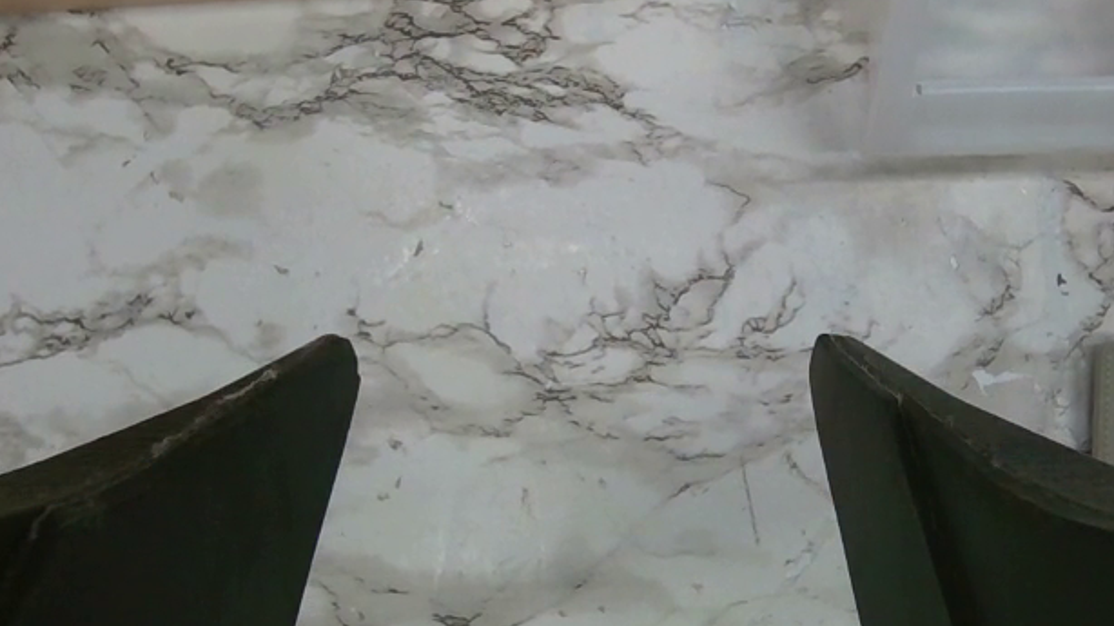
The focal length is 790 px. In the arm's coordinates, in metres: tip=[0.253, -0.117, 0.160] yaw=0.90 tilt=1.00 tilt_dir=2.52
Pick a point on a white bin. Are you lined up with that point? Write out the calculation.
White bin: at (1089, 22)
Where the gripper would land if lowered vertically: (628, 353)
Gap right in the picture ≈ 0.174 m
Gap up in the picture ≈ 0.122 m
Picture right, in the arm's axes = (cos(yaw), sin(yaw)) = (cos(0.90), sin(0.90)) = (0.622, 0.783)
Picture up, in the arm's axes = (-sin(yaw), cos(yaw)) = (-0.783, 0.622)
Move = gap right · picture right + gap up · picture up = 0.174 · (0.622, 0.783) + 0.122 · (-0.783, 0.622) = (0.013, 0.212) m
Target = tip + move = (0.253, -0.117) + (0.013, 0.212) = (0.266, 0.095) m
Distance to move = √(0.013² + 0.212²) = 0.212 m
Lined up (within 0.02 m)? 0.212 ≥ 0.02, so no
